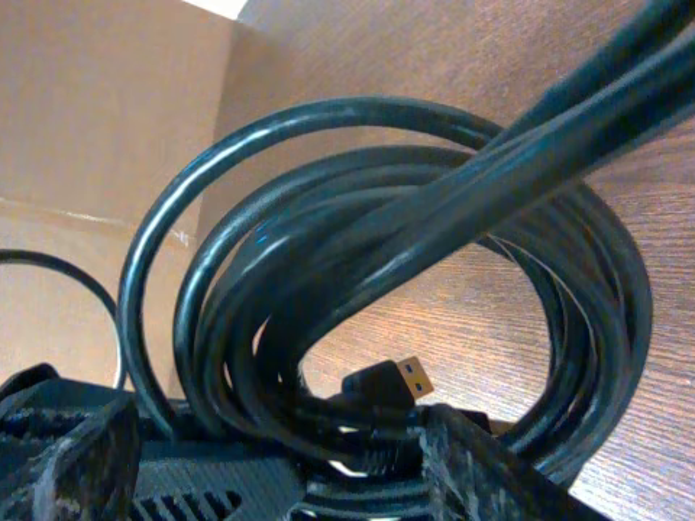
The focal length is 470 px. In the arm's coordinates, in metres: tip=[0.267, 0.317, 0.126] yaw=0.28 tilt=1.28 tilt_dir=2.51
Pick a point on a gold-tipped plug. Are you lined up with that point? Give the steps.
Gold-tipped plug: pixel (397, 379)
Going straight down, the gripper lands at: (675, 450)
Gap right in the image ≈ -0.016 m
Gap up in the image ≈ 0.016 m
Image right, in the arm's axes = (cos(yaw), sin(yaw)) = (cos(0.28), sin(0.28)) = (0.961, 0.276)
Image up, in the arm's axes = (-sin(yaw), cos(yaw)) = (-0.276, 0.961)
Move = gap right × image right + gap up × image up = -0.016 × (0.961, 0.276) + 0.016 × (-0.276, 0.961) = (-0.020, 0.011) m
Goal = tip + move = (0.267, 0.317) + (-0.020, 0.011) = (0.247, 0.328) m
Distance to move = √((-0.020)² + 0.011²) = 0.023 m
Lined up (within 0.02 m)? 0.023 ≥ 0.02, so no
